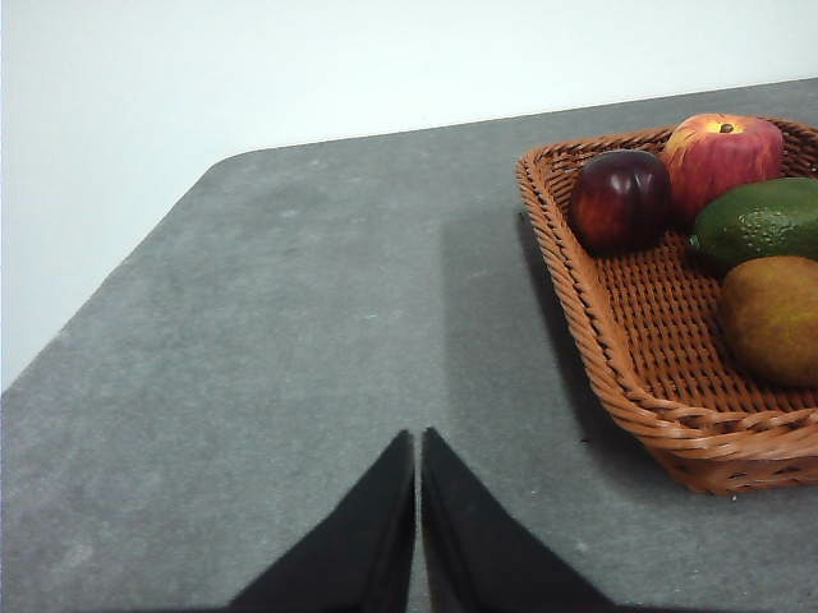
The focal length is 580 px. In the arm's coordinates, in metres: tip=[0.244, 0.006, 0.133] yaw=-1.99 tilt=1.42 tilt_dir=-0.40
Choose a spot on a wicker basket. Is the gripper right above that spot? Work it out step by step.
Wicker basket: pixel (614, 370)
Going straight down, the gripper lands: below the image
Offset right in the image ≈ 0.064 m
Offset up in the image ≈ 0.082 m
Image right, in the arm's axes = (cos(yaw), sin(yaw)) = (cos(-1.99), sin(-1.99)) = (-0.407, -0.913)
Image up, in the arm's axes = (-sin(yaw), cos(yaw)) = (0.913, -0.407)
Move = offset right × image right + offset up × image up = 0.064 × (-0.407, -0.913) + 0.082 × (0.913, -0.407) = (0.049, -0.092) m
New position = tip + move = (0.244, 0.006) + (0.049, -0.092) = (0.293, -0.086) m
Length of the move = √(0.049² + (-0.092)²) = 0.104 m
Lined up (within 0.02 m)? 0.104 ≥ 0.02, so no
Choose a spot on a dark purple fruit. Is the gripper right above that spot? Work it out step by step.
Dark purple fruit: pixel (619, 197)
Going straight down, the gripper lands: below the image
Offset right in the image ≈ 0.113 m
Offset up in the image ≈ 0.239 m
Image right, in the arm's axes = (cos(yaw), sin(yaw)) = (cos(-1.99), sin(-1.99)) = (-0.407, -0.913)
Image up, in the arm's axes = (-sin(yaw), cos(yaw)) = (0.913, -0.407)
Move = offset right × image right + offset up × image up = 0.113 × (-0.407, -0.913) + 0.239 × (0.913, -0.407) = (0.172, -0.200) m
New position = tip + move = (0.244, 0.006) + (0.172, -0.200) = (0.416, -0.194) m
Length of the move = √(0.172² + (-0.200)²) = 0.264 m
Lined up (within 0.02 m)? 0.264 ≥ 0.02, so no
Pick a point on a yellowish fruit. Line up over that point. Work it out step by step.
Yellowish fruit: pixel (772, 319)
Going straight down, the gripper lands: below the image
Offset right in the image ≈ 0.141 m
Offset up in the image ≈ 0.119 m
Image right, in the arm's axes = (cos(yaw), sin(yaw)) = (cos(-1.99), sin(-1.99)) = (-0.407, -0.913)
Image up, in the arm's axes = (-sin(yaw), cos(yaw)) = (0.913, -0.407)
Move = offset right × image right + offset up × image up = 0.141 × (-0.407, -0.913) + 0.119 × (0.913, -0.407) = (0.051, -0.177) m
New position = tip + move = (0.244, 0.006) + (0.051, -0.177) = (0.295, -0.171) m
Length of the move = √(0.051² + (-0.177)²) = 0.184 m
Already lined up (within 0.02 m)? 0.184 ≥ 0.02, so no
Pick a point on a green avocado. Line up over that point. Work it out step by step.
Green avocado: pixel (761, 220)
Going straight down, the gripper lands: below the image
Offset right in the image ≈ 0.173 m
Offset up in the image ≈ 0.196 m
Image right, in the arm's axes = (cos(yaw), sin(yaw)) = (cos(-1.99), sin(-1.99)) = (-0.407, -0.913)
Image up, in the arm's axes = (-sin(yaw), cos(yaw)) = (0.913, -0.407)
Move = offset right × image right + offset up × image up = 0.173 × (-0.407, -0.913) + 0.196 × (0.913, -0.407) = (0.109, -0.238) m
New position = tip + move = (0.244, 0.006) + (0.109, -0.238) = (0.353, -0.232) m
Length of the move = √(0.109² + (-0.238)²) = 0.262 m
Already lined up (within 0.02 m)? 0.262 ≥ 0.02, so no
